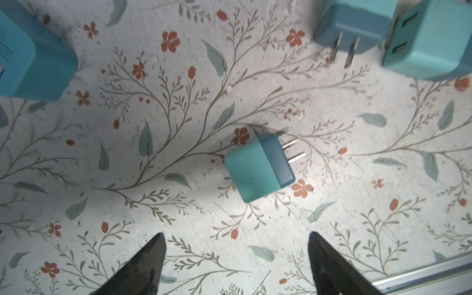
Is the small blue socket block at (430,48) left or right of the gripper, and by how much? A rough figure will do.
About 134 mm right, I think.
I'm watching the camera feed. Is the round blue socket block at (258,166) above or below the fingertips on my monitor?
The round blue socket block at (258,166) appears above the fingertips in the photo.
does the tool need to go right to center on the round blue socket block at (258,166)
yes
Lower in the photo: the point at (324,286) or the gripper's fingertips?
The point at (324,286) is lower in the photo.
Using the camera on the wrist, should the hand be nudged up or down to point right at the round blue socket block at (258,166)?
Up from the camera's view.
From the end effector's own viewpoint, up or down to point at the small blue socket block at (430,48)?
Should be up.
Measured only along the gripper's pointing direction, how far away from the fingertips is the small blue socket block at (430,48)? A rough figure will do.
Estimated 66 mm.
